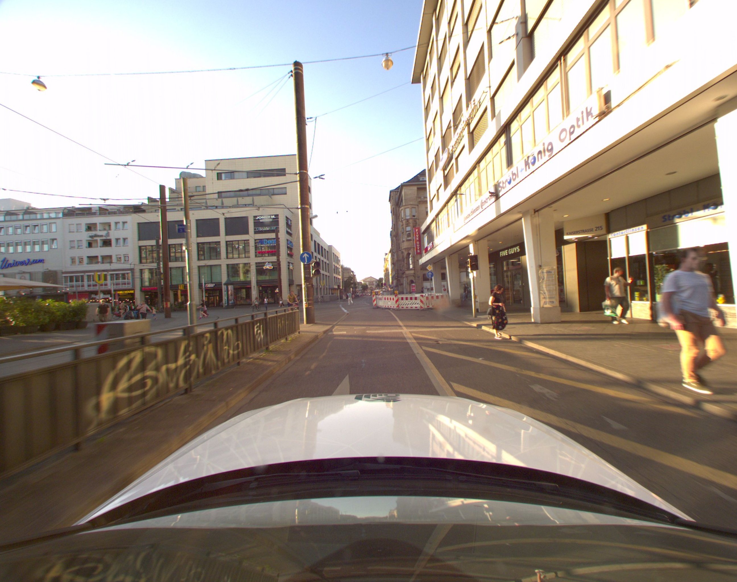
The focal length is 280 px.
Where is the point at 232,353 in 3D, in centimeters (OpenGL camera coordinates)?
(-268, -121, -523)

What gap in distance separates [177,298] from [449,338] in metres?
57.2

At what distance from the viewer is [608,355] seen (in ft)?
17.8

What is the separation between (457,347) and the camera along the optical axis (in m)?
7.10

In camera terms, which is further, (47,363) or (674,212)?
(674,212)

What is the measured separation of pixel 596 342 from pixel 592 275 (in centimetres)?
794

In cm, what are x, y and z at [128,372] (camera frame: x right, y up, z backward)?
(-272, -92, -306)

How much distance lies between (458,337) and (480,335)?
0.91 metres

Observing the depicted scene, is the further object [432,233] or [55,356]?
[432,233]

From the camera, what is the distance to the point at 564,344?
21.7 feet

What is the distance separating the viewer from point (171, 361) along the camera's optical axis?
12.1ft

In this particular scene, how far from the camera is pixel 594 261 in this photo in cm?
1277

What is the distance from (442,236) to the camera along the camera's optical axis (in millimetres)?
20172

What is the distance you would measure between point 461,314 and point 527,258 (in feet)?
19.6

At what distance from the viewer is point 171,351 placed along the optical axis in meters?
3.67

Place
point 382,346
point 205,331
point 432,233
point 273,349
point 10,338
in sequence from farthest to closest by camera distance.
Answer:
point 432,233 → point 10,338 → point 382,346 → point 273,349 → point 205,331

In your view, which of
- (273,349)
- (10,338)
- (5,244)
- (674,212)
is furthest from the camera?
(5,244)

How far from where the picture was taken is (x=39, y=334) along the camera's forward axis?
14331mm

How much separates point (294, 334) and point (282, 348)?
2341 mm

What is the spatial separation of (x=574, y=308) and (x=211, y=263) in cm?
5594

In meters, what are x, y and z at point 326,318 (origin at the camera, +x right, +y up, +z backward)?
(-2.83, -1.73, -16.67)

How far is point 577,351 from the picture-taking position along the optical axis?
6.00 m

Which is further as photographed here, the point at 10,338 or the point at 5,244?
the point at 5,244
